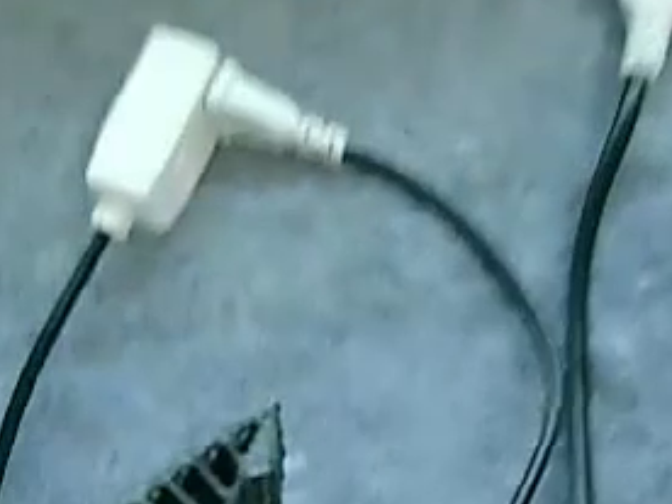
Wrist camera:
How far is the white connector at (x=159, y=132) from me, looking through this camera? (in cm)
Answer:
27.8 cm
Could you tell me how far apart the white connector at (x=159, y=132) and point (x=10, y=76) really are? (in cm)
Answer:
7.9 cm
Find the distance between point (x=193, y=137) and the camera. (in cm)
Answer:
28.8 cm
